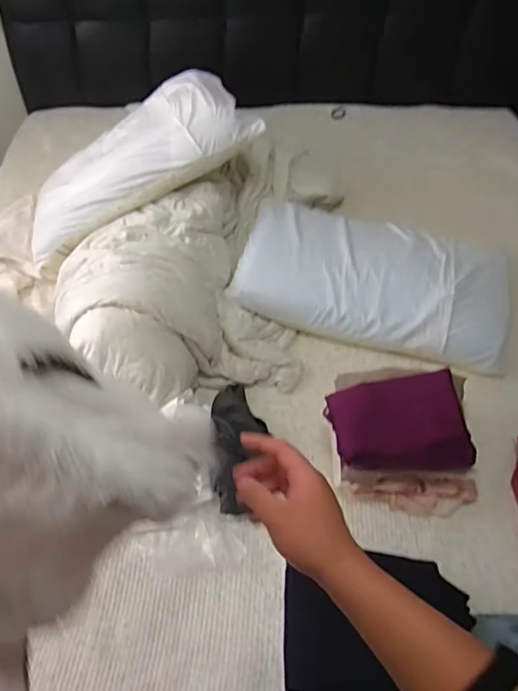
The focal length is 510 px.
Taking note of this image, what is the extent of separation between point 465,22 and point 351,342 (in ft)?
4.038

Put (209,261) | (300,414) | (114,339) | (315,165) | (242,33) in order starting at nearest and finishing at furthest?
(114,339)
(300,414)
(209,261)
(315,165)
(242,33)

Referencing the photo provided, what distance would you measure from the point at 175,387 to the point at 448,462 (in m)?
0.548

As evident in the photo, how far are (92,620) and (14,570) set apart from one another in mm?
663

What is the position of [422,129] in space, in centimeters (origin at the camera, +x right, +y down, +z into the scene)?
(56.4, -75.8, 198.3)

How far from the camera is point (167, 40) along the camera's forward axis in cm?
181.3

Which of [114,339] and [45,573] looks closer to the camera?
[45,573]

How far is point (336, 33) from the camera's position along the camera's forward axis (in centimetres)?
185.4

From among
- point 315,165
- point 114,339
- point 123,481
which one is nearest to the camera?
point 123,481

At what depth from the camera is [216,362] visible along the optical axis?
1.195 m

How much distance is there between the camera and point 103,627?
2.898ft

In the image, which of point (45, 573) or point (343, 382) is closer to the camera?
point (45, 573)

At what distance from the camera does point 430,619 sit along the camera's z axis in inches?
15.48

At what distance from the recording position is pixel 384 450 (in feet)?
3.224

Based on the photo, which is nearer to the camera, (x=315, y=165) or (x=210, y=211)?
(x=210, y=211)

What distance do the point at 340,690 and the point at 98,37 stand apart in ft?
6.617

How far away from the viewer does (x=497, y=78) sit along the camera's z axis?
1927 mm

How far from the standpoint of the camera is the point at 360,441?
3.258 feet

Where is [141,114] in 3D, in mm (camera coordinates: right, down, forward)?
(-336, -643, 1454)

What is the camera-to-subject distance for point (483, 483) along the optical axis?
1.111 meters

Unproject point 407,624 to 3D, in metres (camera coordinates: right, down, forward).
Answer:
(0.111, 0.212, 0.396)

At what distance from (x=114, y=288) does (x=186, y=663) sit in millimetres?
748

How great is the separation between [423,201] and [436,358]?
74.2 cm
